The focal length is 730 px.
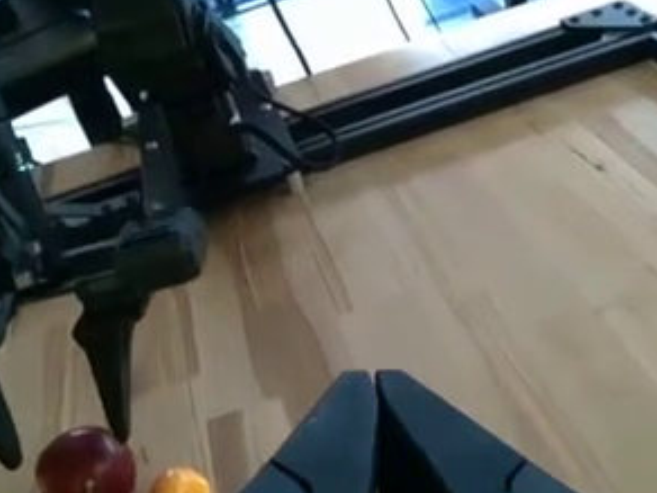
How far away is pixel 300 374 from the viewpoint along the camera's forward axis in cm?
41.3

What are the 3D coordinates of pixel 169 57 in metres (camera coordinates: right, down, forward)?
(-0.110, -0.131, 0.505)

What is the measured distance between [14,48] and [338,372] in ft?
2.00

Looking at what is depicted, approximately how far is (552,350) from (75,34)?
0.65 meters

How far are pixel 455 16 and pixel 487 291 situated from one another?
2.65m

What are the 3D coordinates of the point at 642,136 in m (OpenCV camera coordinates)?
(0.222, -0.078, 0.521)

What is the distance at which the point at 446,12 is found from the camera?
2.95 meters

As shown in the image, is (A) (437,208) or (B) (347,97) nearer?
(A) (437,208)

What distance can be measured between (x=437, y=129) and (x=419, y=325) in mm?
224

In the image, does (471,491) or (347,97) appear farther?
(347,97)

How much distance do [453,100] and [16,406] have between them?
1.301 feet

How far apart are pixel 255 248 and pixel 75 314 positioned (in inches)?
5.33

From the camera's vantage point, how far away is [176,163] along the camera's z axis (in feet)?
1.91

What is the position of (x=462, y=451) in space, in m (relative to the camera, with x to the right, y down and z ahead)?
(0.014, 0.021, 0.076)

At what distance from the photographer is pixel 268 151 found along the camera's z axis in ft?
1.88

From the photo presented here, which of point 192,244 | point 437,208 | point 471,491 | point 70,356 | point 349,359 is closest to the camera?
point 471,491

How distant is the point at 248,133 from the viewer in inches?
22.45

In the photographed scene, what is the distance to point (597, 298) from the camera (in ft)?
1.34

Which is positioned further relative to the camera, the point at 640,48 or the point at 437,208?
the point at 640,48

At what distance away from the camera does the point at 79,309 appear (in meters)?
0.51

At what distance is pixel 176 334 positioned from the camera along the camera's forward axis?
1.530ft

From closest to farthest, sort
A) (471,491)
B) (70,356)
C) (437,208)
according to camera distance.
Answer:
(471,491)
(70,356)
(437,208)

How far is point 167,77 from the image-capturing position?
1.705ft
